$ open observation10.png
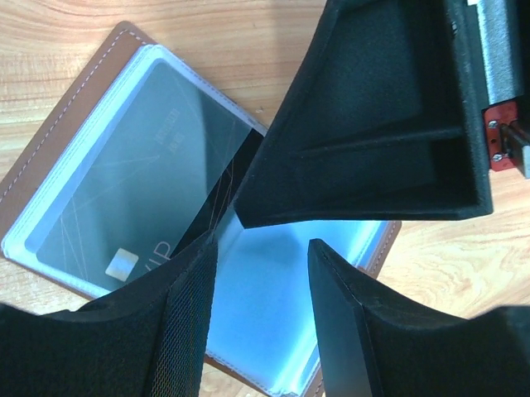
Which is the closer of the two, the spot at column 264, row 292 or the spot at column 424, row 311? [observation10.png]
The closer one is the spot at column 424, row 311.
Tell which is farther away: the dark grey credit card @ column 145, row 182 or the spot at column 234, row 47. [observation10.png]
The spot at column 234, row 47 is farther.
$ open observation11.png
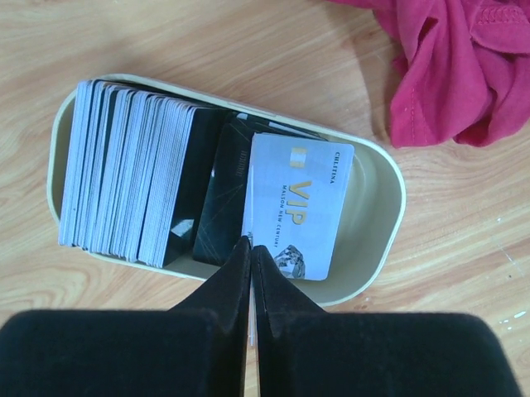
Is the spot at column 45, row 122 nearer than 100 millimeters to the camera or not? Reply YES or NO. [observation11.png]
NO
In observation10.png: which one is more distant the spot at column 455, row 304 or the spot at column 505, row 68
The spot at column 455, row 304 is the farther one.
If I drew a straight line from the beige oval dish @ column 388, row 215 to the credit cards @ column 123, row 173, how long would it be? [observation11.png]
The distance is about 145 millimeters.
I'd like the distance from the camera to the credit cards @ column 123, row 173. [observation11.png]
Estimated at 173 millimeters.
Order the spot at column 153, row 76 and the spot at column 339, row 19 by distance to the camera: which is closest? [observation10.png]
That would be the spot at column 339, row 19.
